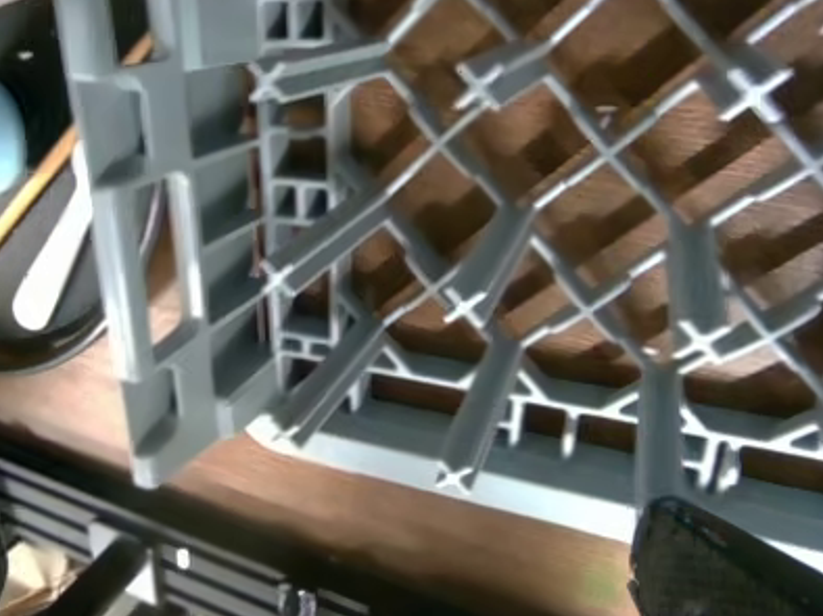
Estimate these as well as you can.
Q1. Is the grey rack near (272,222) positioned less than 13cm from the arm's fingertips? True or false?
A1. false

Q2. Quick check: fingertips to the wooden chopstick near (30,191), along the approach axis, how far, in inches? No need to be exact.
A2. about 10in

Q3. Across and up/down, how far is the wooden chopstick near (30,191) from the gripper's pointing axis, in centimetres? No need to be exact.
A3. left by 15cm, then down by 3cm

